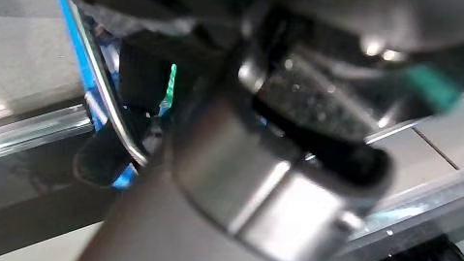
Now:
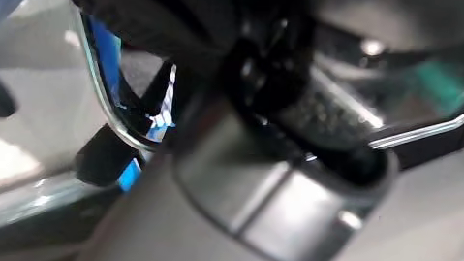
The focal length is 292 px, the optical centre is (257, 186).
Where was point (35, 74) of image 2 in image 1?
out of view
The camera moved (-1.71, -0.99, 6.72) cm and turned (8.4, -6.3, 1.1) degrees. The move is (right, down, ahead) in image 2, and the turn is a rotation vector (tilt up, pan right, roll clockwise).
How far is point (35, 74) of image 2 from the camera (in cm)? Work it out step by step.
In image 1: out of view, so can't triangulate
Depth by eye ≈ 53.3 cm
